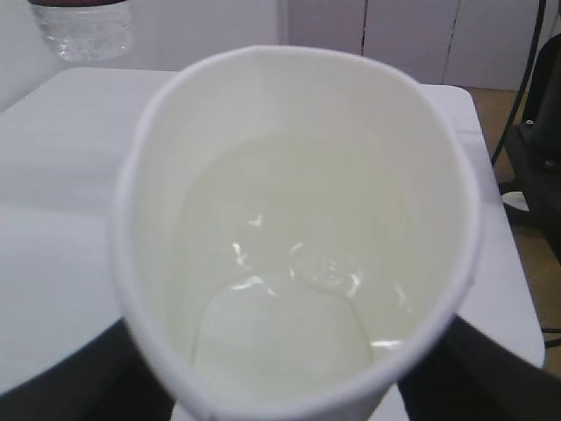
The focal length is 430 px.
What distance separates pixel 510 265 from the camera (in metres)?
0.341

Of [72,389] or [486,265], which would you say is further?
[486,265]

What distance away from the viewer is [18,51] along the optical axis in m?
0.586

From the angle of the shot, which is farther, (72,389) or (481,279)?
(481,279)

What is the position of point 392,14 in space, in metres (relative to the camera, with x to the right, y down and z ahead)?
(0.526, -0.856, 2.044)

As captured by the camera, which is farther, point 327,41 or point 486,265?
point 327,41

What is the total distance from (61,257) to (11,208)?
3.85 inches

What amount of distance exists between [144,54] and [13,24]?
243mm

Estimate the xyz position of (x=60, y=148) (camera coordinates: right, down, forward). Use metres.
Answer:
(-0.247, -0.054, 0.488)

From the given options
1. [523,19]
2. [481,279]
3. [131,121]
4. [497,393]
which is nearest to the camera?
[497,393]

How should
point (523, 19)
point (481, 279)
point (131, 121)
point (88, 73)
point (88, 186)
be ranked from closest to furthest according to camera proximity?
point (481, 279) → point (88, 186) → point (131, 121) → point (88, 73) → point (523, 19)

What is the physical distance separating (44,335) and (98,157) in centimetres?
22.5

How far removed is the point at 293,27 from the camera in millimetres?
2156

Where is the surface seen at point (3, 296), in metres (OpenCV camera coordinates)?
(-0.208, 0.074, 0.326)

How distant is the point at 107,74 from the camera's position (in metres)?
0.650

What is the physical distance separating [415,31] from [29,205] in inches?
80.77

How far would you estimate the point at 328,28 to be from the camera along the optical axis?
2129mm

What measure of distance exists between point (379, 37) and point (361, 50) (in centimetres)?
10.2

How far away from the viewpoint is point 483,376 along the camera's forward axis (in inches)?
2.71

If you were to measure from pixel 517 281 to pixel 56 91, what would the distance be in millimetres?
601

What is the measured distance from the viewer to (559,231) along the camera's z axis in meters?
0.342

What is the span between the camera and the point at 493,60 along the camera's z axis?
2106 mm

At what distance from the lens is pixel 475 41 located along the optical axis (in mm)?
2068
